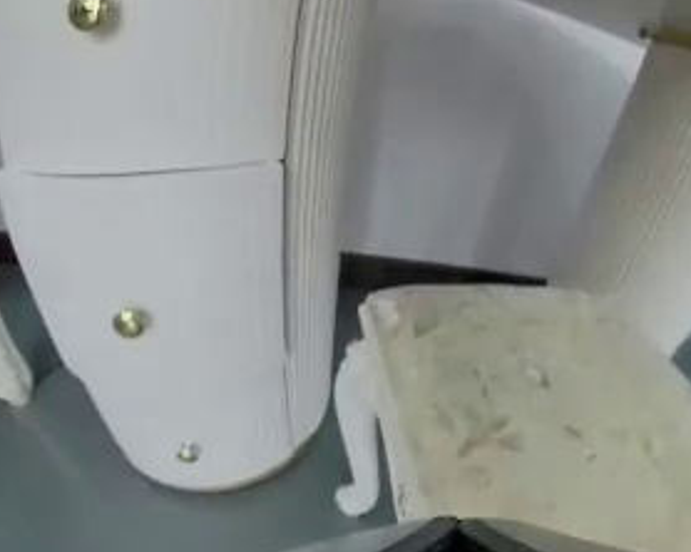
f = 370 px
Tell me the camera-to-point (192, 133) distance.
25.8 centimeters
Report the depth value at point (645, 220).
40.2 centimeters
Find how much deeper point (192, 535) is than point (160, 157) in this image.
16.7 centimeters
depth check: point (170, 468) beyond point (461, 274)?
no
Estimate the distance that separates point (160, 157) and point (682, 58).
56.9 centimeters
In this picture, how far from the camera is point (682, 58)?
32.9 centimeters
